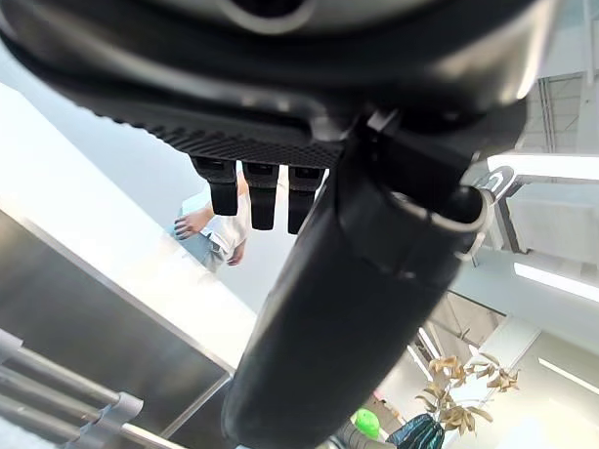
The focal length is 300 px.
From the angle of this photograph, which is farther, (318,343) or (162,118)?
(318,343)

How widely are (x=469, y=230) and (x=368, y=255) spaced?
0.023m

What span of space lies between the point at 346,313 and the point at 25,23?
0.295 ft

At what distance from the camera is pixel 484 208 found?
0.239 ft

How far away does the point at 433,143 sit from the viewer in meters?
0.063

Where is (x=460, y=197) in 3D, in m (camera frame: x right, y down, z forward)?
(0.039, -0.007, 0.072)

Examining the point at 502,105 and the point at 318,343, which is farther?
the point at 318,343

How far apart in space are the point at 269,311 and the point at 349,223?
0.043 m

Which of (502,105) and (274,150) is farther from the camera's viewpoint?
(274,150)

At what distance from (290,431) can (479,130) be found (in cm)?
11.7

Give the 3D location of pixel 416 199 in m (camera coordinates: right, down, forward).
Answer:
(0.028, -0.006, 0.070)

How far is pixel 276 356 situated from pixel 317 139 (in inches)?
2.71

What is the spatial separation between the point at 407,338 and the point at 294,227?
0.078 metres

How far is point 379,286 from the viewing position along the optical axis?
75 millimetres

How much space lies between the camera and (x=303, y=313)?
8.4 cm

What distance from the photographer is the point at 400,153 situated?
6.5cm

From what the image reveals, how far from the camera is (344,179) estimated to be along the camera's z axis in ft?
0.232

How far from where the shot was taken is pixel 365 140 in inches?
2.59

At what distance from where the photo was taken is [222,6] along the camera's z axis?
0.173 ft

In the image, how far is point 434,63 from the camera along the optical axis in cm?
5.2

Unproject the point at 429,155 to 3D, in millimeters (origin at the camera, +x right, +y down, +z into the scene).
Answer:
(28, -15, 65)
